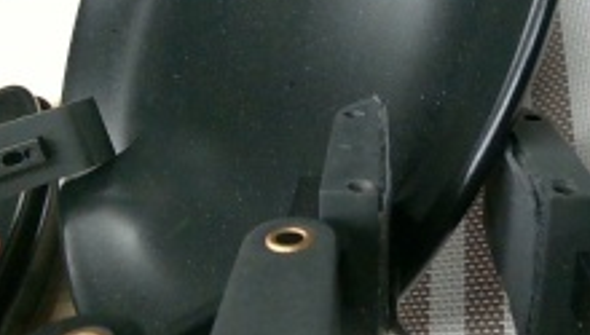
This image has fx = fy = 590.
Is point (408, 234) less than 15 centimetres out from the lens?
yes
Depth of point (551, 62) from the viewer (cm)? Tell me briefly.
From where the picture was taken, point (551, 62) is about 16.3 centimetres away.
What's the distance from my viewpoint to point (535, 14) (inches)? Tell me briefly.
In this image, the depth of point (535, 14) is roughly 2.9 inches.
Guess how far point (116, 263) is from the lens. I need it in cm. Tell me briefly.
The distance from the camera to point (116, 263) is 18.8 centimetres.
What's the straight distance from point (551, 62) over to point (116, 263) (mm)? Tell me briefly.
The 3D distance between point (551, 62) and point (116, 263) comes to 144 millimetres.
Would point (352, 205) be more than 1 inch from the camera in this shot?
yes
